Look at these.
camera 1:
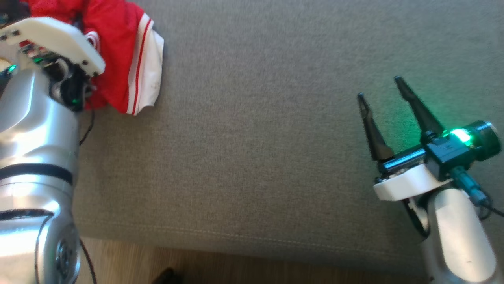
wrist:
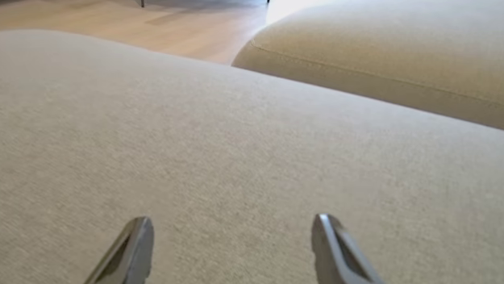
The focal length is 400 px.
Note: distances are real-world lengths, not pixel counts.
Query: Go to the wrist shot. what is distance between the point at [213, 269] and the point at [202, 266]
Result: approximately 0.5 cm
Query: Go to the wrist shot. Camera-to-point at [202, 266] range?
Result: approximately 15.1 cm
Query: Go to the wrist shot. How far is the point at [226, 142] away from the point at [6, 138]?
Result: approximately 13.0 cm
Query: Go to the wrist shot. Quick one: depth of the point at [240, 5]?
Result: approximately 234.5 cm
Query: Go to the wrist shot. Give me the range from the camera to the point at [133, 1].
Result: approximately 227.2 cm
